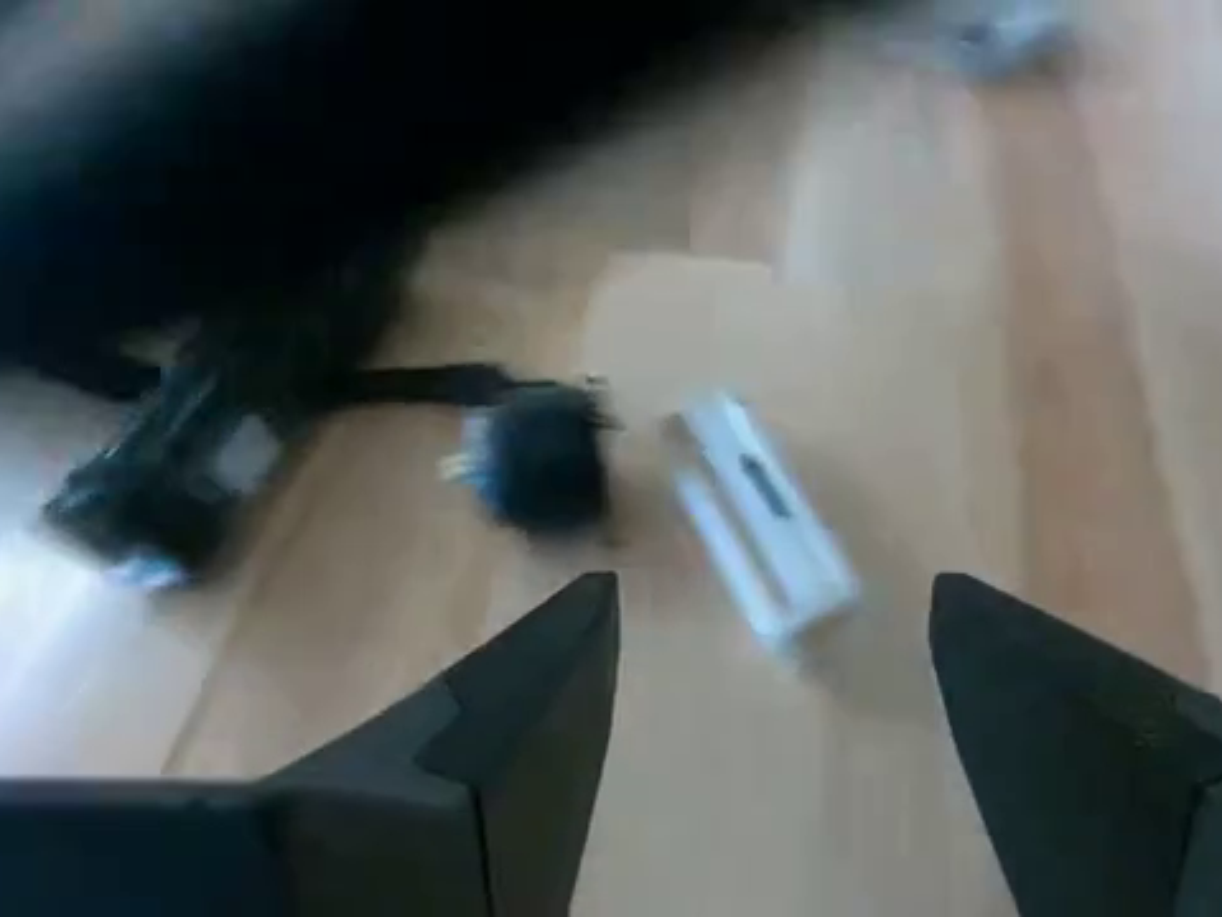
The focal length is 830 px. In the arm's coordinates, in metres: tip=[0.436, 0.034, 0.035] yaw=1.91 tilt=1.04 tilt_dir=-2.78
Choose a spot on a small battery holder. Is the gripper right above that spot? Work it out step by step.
Small battery holder: at (754, 513)
Spot straight below the gripper: (763, 752)
Offset right in the picture ≈ 0.001 m
Offset up in the picture ≈ 0.050 m
Picture right, in the arm's axes = (cos(yaw), sin(yaw)) = (cos(1.91), sin(1.91)) = (-0.333, 0.943)
Picture up, in the arm's axes = (-sin(yaw), cos(yaw)) = (-0.943, -0.333)
Move = offset right × picture right + offset up × picture up = 0.001 × (-0.333, 0.943) + 0.050 × (-0.943, -0.333) = (-0.047, -0.016) m
New position = tip + move = (0.436, 0.034) + (-0.047, -0.016) = (0.389, 0.018) m
Length of the move = √((-0.047)² + (-0.016)²) = 0.050 m
Lined up (within 0.02 m)? 0.050 ≥ 0.02, so no
